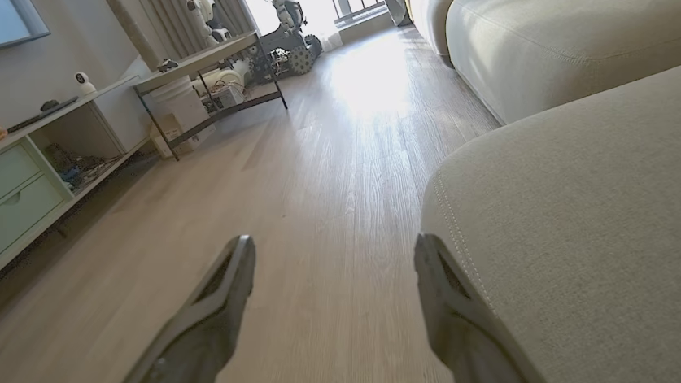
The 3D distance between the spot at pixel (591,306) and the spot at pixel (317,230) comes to 89.7 centimetres.
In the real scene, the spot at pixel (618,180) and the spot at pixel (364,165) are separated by 105.1 centimetres, point to point.
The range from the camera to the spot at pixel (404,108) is 166.6 centimetres.
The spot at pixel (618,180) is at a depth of 32.1 centimetres.
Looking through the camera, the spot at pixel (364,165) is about 136.0 centimetres away.
